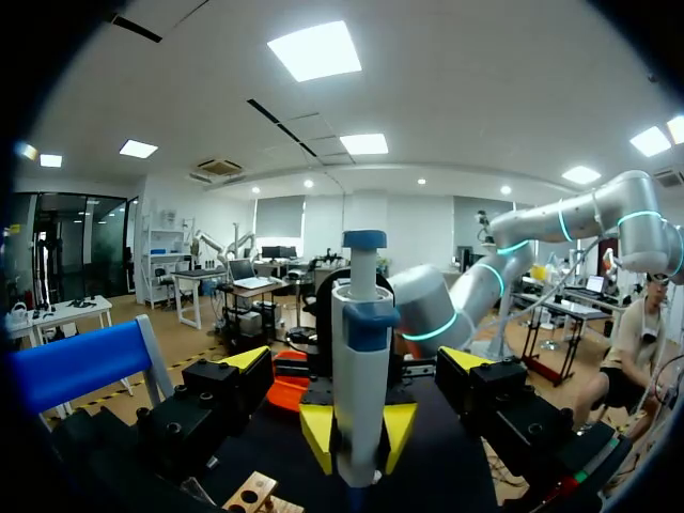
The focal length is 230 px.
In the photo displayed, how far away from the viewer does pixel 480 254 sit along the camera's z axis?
4.79 metres

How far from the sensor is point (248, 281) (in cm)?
214.1

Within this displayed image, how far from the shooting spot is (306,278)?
2.61m

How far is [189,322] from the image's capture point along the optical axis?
253.2cm

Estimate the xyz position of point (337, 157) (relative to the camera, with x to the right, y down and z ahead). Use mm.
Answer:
(-258, -1815, 3441)

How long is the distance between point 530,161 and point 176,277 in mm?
5507

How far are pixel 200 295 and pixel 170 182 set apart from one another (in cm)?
259.3

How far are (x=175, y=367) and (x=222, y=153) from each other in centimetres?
310.0

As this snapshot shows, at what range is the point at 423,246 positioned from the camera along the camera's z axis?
5.07 metres

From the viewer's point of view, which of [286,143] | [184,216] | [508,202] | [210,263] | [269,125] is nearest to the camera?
[269,125]

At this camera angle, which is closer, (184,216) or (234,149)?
(234,149)

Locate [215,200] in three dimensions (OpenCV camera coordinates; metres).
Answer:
(-3.446, -1.679, 4.761)

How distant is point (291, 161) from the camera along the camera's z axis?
357.5 centimetres

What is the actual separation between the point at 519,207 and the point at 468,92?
14.708 feet

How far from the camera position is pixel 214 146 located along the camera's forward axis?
2552 millimetres

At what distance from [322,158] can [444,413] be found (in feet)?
12.44

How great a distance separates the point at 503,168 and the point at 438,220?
222.6cm

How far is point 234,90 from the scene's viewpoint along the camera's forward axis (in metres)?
1.43

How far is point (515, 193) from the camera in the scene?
3774 mm

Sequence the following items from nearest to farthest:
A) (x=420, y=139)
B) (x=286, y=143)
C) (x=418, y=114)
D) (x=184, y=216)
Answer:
(x=418, y=114), (x=420, y=139), (x=286, y=143), (x=184, y=216)

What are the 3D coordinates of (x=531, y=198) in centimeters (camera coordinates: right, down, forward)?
(404.5, -156.2, 377.4)

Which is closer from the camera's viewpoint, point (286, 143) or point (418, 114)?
point (418, 114)
